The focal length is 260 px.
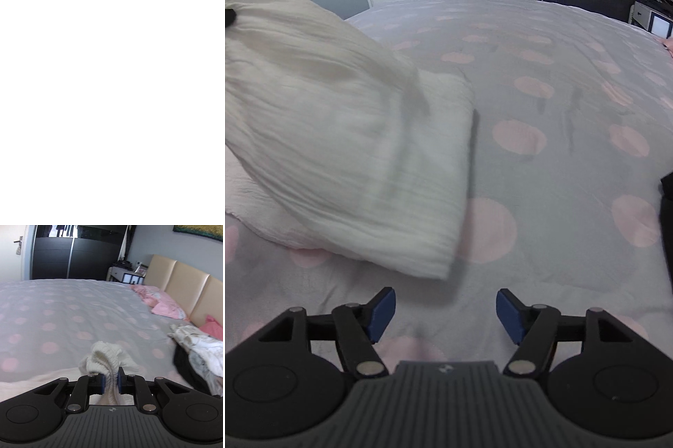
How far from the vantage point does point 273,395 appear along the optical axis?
1.42 inches

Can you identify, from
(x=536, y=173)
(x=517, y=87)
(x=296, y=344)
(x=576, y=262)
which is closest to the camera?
(x=296, y=344)

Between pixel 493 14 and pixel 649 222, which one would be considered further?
pixel 493 14

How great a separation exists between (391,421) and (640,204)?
32.6 cm

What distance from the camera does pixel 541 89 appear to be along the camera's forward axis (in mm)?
381

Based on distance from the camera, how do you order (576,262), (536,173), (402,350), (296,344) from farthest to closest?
(536,173) → (576,262) → (402,350) → (296,344)

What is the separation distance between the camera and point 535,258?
0.757 ft

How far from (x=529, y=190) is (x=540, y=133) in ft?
0.344

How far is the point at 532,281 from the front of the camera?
22.0cm

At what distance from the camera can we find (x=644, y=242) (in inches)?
8.80

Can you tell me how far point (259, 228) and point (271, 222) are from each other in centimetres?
2.5

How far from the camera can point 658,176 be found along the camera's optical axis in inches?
10.50

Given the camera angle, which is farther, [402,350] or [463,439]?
[402,350]

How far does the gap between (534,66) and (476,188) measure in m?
0.351

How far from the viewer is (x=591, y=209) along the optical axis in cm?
25.2

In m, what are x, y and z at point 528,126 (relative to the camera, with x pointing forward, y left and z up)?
(0.328, -0.109, 0.134)

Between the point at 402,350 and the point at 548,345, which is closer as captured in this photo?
the point at 548,345

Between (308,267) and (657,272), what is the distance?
1.224 ft

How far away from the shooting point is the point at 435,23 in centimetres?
64.7

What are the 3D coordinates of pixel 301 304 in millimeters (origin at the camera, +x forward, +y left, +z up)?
(224, 151, -81)

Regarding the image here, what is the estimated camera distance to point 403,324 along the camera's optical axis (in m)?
0.211

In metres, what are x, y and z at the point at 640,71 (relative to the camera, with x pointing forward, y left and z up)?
(0.441, -0.495, 0.400)

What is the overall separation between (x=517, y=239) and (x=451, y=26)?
2.371ft
